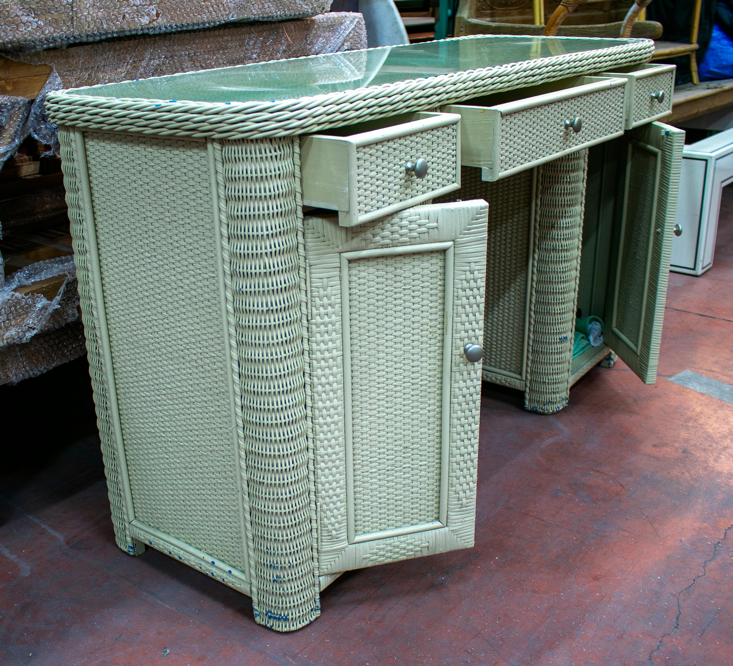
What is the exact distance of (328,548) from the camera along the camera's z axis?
4.32 feet

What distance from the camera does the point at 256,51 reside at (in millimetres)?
2158

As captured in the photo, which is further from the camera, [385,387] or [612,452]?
[612,452]

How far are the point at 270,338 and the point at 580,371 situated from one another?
4.22 ft

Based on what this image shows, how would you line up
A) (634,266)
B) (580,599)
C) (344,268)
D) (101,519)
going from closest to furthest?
(344,268) < (580,599) < (101,519) < (634,266)

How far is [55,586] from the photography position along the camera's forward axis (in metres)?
1.45

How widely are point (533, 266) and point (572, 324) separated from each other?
20cm

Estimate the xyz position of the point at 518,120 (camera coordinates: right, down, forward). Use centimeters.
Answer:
(28, -39, 137)

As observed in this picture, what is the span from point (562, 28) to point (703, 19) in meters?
1.28

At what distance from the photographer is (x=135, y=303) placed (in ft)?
4.27

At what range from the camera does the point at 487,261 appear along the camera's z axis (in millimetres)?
2092

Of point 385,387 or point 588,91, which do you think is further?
point 588,91

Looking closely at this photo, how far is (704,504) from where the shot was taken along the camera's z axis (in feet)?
5.51

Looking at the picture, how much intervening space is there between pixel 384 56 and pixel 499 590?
126cm

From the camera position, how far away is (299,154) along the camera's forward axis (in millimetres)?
1087

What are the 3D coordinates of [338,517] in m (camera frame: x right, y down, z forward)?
(-0.05, 0.32, 1.30)

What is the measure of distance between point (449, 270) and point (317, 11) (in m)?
1.34

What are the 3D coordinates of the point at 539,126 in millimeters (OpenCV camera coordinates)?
(335, -399, 1438)

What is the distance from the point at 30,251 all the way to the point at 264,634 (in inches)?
41.8

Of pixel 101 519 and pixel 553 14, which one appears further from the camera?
pixel 553 14

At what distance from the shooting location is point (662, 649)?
4.20 feet

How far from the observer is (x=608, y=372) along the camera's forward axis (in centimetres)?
232

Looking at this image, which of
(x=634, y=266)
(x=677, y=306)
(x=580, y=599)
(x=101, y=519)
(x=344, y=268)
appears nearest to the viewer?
(x=344, y=268)
